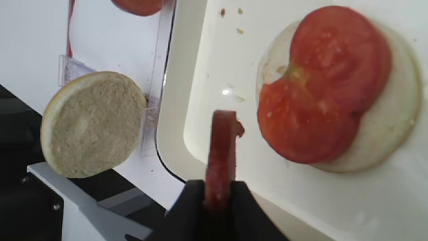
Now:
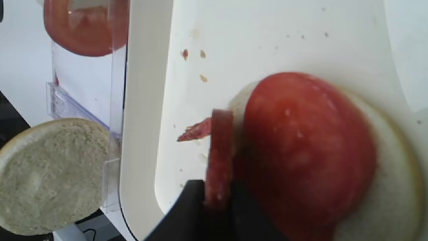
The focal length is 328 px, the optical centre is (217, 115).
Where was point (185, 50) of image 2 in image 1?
[223, 9]
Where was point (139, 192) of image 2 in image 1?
[171, 136]
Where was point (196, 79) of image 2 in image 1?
[232, 33]
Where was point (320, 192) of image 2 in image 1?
[354, 87]
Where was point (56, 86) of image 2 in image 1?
[70, 58]
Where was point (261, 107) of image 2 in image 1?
[307, 35]
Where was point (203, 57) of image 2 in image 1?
[241, 13]
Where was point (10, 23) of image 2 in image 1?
[10, 3]
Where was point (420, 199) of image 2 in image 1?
[417, 90]
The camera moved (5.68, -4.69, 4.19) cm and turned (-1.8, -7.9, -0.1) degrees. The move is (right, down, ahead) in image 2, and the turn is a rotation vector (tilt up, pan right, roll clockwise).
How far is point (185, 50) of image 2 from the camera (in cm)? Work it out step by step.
Match in image 1: (223, 9)
Lens distortion: small
With the camera's turn undone = (223, 9) rotated by (1.8, 7.9, 0.1) degrees = (269, -4)
Disparity in x = 269 − 185 = 84 px
Pixels from centre = 269 − 217 = 52 px
Depth = (focal length × move right − pixels from centre × move ahead) ÷ disparity = (328 × 5.68 − 52 × 4.19) ÷ 84 = (1863.04 − 217.88) ÷ 84 = 1645.16 ÷ 84 = 19.6 cm
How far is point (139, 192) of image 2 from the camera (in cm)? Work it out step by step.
Match in image 1: (171, 136)
Lens distortion: small
With the camera's turn undone = (171, 136) rotated by (1.8, 7.9, 0.1) degrees = (217, 125)
Disparity in x = 217 − 139 = 78 px
Pixels from centre = 217 − 217 = 0 px
Depth = (focal length × move right − pixels from centre × move ahead) ÷ disparity = (328 × 5.68 − 0 × 4.19) ÷ 78 = (1863.04 − 0) ÷ 78 = 1863.04 ÷ 78 = 23.9 cm
